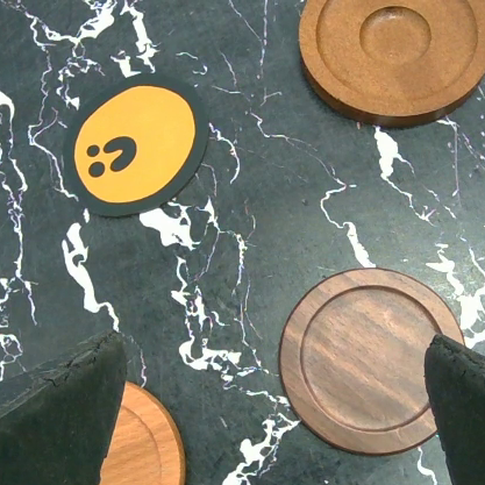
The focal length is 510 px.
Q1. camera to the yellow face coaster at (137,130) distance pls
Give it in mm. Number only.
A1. 286

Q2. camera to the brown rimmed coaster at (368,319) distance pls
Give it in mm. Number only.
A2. 246

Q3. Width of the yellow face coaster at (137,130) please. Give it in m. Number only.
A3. 0.088

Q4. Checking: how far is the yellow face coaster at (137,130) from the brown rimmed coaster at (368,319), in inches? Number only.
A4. 6.6

